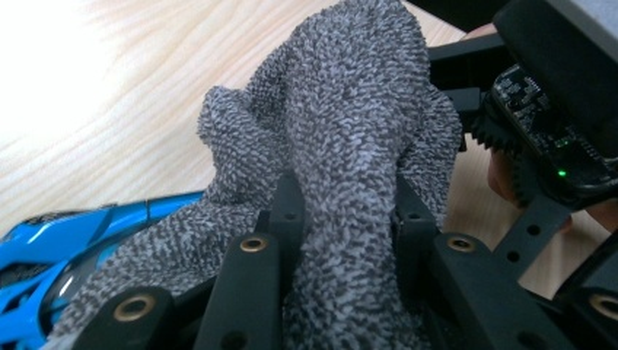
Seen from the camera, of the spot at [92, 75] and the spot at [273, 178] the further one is the spot at [92, 75].
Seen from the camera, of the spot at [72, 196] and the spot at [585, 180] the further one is the spot at [72, 196].
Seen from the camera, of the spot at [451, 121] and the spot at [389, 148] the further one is the spot at [451, 121].
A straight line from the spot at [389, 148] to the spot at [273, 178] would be 4.0 cm long.
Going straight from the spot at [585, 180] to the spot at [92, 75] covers 22.4 cm.
